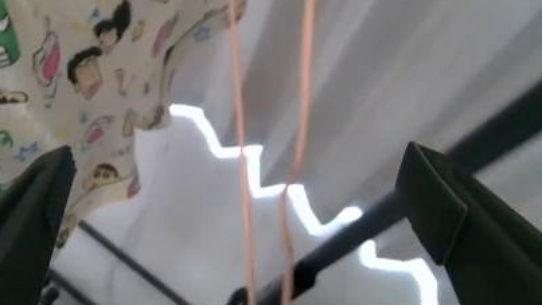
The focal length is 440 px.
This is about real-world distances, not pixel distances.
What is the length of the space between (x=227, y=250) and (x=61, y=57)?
35.63 inches

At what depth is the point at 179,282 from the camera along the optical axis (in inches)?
43.16

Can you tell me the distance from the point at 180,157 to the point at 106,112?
0.81 metres

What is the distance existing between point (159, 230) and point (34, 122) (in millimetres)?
854

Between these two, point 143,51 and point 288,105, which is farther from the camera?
point 288,105

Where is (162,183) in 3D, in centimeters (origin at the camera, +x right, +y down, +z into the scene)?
(-31.2, 8.9, 120.5)

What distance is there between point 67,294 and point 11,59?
0.88 m

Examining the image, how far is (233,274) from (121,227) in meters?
0.33

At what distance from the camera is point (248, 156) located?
1.32 metres

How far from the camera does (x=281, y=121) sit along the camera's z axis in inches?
46.35

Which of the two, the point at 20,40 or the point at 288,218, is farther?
the point at 288,218

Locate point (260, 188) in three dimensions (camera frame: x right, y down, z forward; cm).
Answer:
(-3.7, 10.8, 128.6)

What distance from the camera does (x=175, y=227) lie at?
115.9cm

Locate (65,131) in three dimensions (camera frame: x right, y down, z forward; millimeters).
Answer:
(-192, -20, 383)

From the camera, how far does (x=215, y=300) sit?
1.10 metres

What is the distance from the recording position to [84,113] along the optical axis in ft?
1.34

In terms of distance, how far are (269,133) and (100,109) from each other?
32.65 inches

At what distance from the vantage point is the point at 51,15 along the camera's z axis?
12.49 inches

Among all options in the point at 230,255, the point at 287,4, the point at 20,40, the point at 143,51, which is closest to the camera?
the point at 20,40

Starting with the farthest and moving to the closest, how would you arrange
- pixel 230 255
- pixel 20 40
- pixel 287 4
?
pixel 230 255 > pixel 287 4 > pixel 20 40

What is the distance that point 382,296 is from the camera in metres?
1.24

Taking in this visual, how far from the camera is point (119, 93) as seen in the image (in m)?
0.46

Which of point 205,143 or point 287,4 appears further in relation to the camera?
point 205,143
